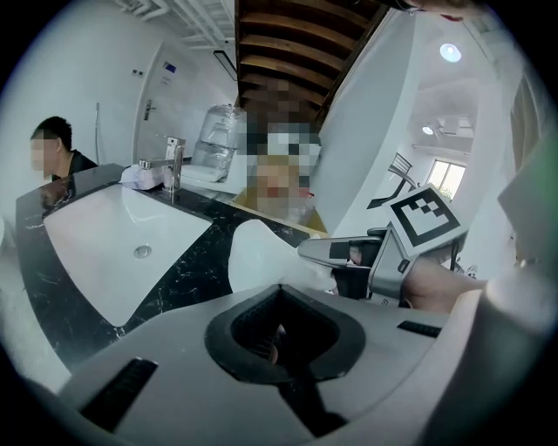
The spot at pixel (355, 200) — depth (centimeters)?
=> 62.0 cm
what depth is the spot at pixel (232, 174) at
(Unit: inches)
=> 37.7 in
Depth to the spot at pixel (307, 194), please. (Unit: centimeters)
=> 104.5 cm
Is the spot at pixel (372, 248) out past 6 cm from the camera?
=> yes
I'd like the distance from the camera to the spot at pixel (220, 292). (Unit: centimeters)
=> 18.0 cm
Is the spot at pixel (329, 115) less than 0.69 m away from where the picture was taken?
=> no
